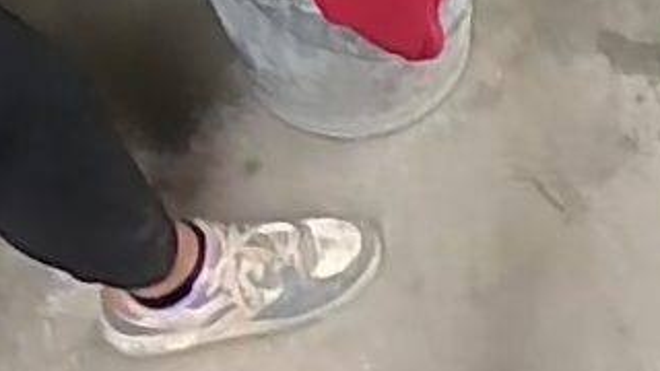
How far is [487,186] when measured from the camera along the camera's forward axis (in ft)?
4.615

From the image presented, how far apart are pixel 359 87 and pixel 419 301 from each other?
22.5 centimetres

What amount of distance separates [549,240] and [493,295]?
0.283 ft

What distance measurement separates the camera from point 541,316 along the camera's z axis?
1.345 meters

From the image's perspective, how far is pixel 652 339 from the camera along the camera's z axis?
132.9cm

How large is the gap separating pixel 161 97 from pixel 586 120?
0.510m

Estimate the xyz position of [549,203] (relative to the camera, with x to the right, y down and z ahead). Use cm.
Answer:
(23.2, 1.9, 140.1)

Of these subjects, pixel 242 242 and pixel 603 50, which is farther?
pixel 603 50

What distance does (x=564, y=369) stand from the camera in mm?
1320

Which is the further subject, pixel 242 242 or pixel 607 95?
pixel 607 95

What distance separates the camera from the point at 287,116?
142.6cm

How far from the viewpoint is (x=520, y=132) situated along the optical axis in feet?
4.712

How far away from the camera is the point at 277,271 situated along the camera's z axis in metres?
1.315

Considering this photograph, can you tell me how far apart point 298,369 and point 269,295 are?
0.080m

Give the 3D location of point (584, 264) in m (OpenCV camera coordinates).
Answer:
(0.263, 0.083, 1.371)

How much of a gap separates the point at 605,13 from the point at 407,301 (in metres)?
0.413

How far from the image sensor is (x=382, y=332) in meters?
1.343

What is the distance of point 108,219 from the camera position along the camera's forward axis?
44.71 inches

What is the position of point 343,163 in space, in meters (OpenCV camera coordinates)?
(0.014, -0.023, 1.412)

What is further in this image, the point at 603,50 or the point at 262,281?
the point at 603,50

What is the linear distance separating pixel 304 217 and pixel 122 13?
37.1cm
